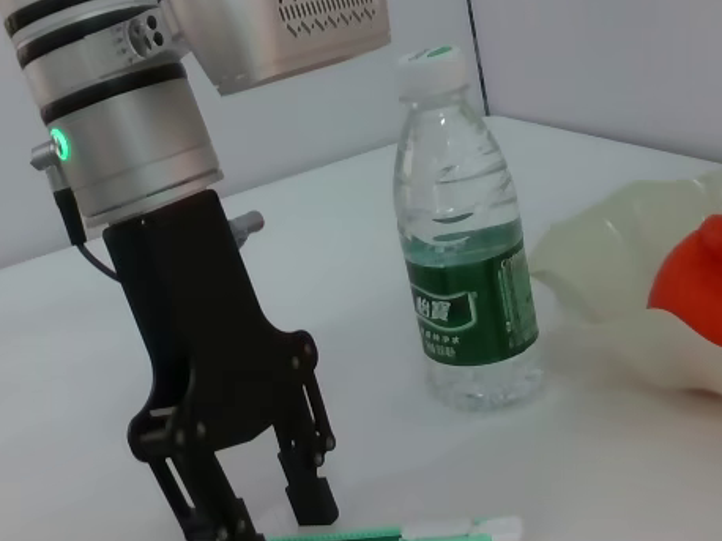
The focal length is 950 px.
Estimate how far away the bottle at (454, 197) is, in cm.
46.1
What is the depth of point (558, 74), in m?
0.936
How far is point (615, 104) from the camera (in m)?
0.874
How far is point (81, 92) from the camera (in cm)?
34.3
